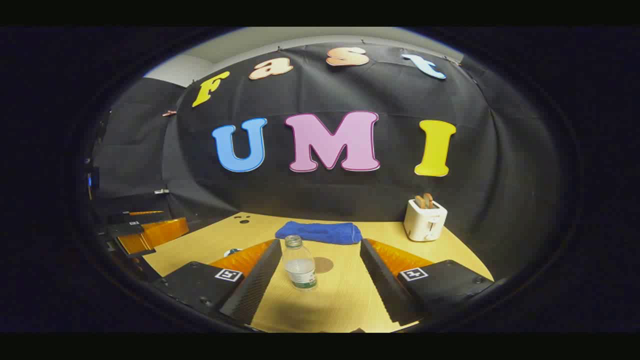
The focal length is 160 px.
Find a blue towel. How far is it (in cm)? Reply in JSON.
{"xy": [341, 234], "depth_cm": 67.7}
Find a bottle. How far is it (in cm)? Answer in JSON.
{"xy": [296, 256], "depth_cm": 32.8}
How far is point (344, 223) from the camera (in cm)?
77.0
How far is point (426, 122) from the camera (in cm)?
54.7
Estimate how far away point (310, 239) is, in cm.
67.5
